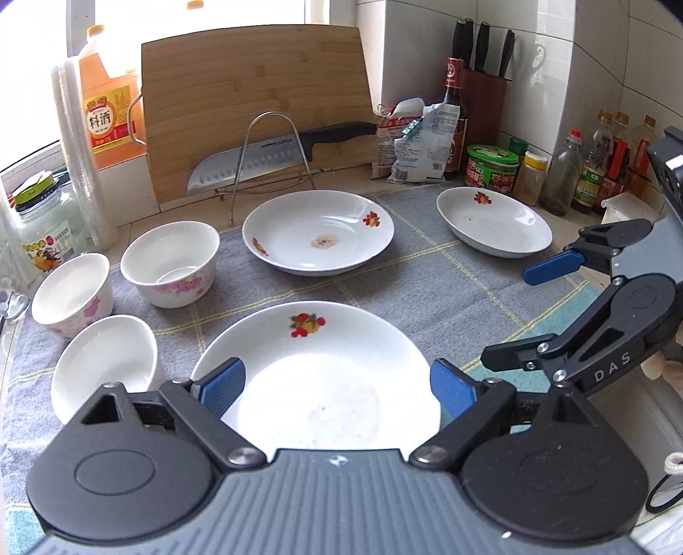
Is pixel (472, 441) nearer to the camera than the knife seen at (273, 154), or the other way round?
Pixel (472, 441).

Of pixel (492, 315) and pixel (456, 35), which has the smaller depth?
Pixel (492, 315).

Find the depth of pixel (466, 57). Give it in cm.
Around 48.8 cm.

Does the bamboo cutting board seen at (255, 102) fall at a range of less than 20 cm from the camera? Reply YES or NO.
NO.

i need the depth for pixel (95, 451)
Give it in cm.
Around 4.9 cm.

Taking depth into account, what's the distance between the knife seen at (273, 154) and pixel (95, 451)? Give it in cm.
Around 42.5 cm.

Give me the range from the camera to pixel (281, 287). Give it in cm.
Around 33.0 cm.

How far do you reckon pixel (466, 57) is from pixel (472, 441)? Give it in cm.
Around 70.0 cm.

